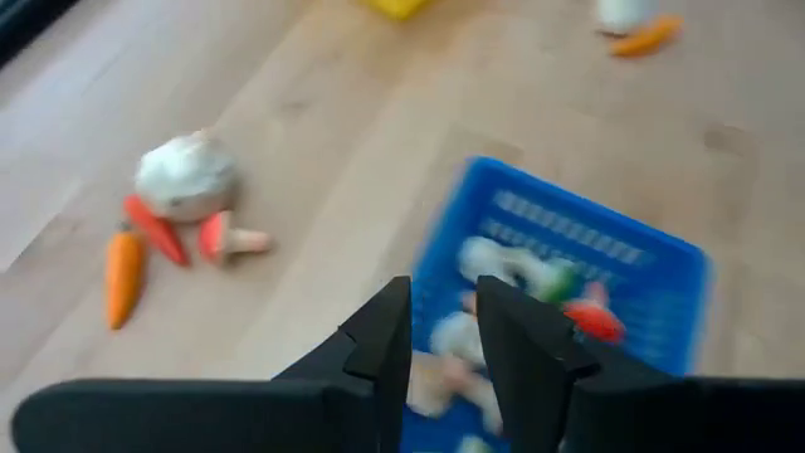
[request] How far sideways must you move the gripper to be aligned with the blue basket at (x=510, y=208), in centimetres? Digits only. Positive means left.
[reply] -4.2
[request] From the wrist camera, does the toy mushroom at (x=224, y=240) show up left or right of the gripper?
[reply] left
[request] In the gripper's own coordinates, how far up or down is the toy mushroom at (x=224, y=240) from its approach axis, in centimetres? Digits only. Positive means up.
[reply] -2.2
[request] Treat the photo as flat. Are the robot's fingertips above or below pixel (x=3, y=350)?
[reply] above
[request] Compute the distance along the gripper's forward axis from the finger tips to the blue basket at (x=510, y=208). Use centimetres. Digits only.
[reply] 9.9
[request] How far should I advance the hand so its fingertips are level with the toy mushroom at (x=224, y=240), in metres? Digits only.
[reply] 0.100
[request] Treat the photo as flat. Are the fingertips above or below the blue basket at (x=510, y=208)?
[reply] below
